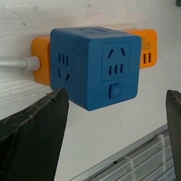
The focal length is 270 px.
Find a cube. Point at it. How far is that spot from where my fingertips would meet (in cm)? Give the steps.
Where the fingertips would meet: at (116, 96), depth ≈ 14.9 cm
Cube: at (95, 66), depth ≈ 21.1 cm
Ahead = object depth − fingertip depth = 21.1 − 14.9 = 6.2 cm
Right of the fingertips ≈ -1.8 cm
Down from the fingertips ≈ -1.6 cm
Straight-line distance = √(ahead² + right² + down²) = √(6.2² + (-1.8)² + (-1.6)²) = 6.7 cm
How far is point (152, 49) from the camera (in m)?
0.350
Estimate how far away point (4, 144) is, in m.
0.077
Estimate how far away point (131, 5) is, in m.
0.359
